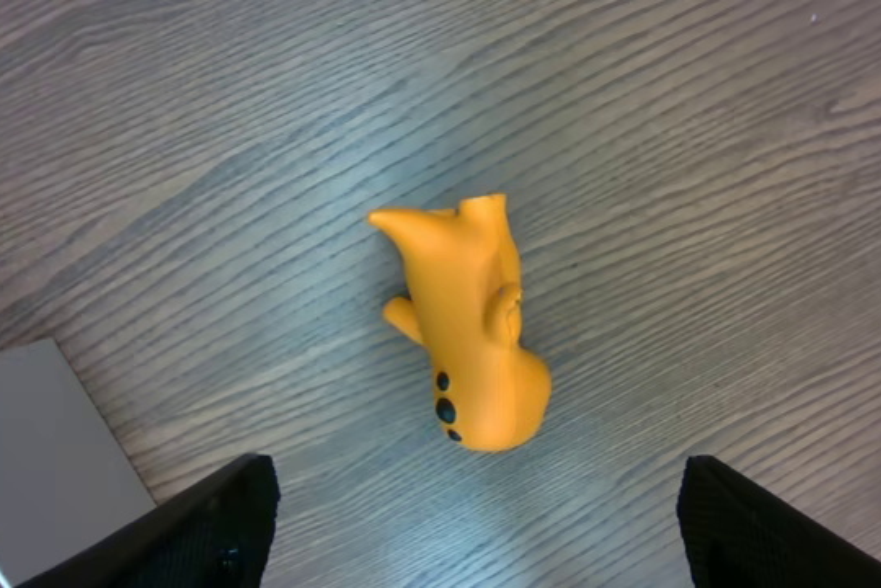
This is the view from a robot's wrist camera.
The distance separating the container at (33, 449) from the fingertips is 27.5 cm.
